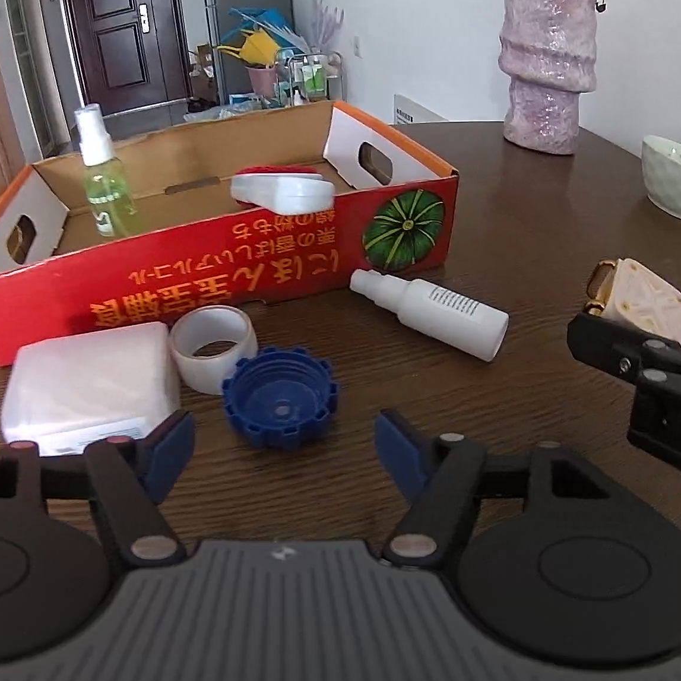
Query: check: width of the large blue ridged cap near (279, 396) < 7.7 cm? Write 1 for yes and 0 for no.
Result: 1
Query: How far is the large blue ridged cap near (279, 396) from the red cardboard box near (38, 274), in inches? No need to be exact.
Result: 6 in
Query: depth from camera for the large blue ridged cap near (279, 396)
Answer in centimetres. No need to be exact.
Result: 21 cm
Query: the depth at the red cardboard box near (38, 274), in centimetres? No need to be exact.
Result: 22 cm
